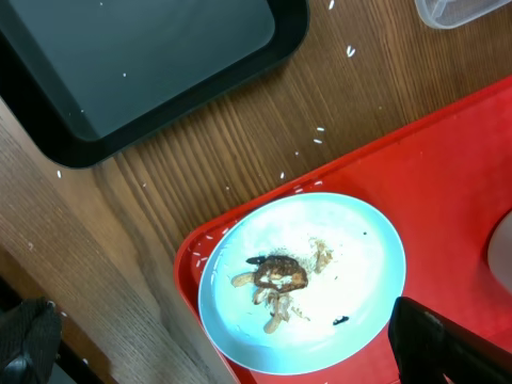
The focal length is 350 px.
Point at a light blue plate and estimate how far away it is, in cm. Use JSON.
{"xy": [286, 352], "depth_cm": 33.5}
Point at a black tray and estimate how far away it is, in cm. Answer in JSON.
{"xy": [70, 142], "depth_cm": 24.7}
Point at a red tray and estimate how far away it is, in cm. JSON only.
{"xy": [472, 160], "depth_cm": 30.1}
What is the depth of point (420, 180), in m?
0.301
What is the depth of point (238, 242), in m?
0.291
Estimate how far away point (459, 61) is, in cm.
27.2
